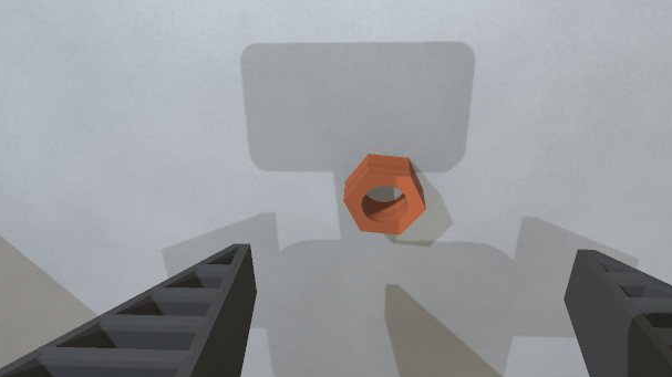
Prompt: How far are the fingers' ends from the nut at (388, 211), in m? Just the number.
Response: 0.033

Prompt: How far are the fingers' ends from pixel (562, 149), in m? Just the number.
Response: 0.057

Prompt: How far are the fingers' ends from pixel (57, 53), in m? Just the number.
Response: 0.104

